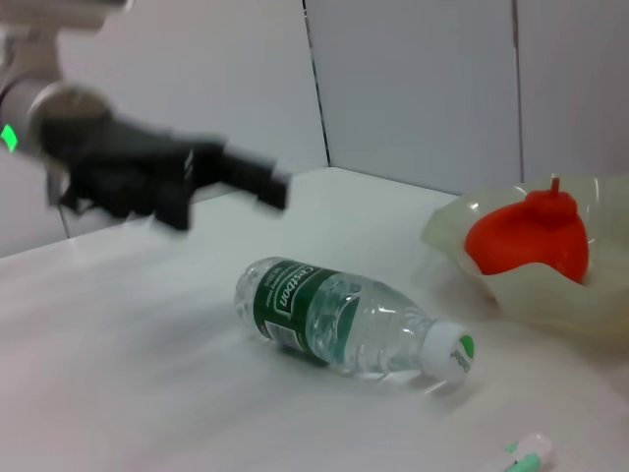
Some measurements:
Between the bottle near (x=339, y=319) and point (x=405, y=276), the more distant from the lens is point (x=405, y=276).
Of the two, point (x=414, y=317) and point (x=82, y=255), the farther is point (x=82, y=255).
Seen from the camera, point (x=107, y=323) lies at a depth of 53 centimetres.
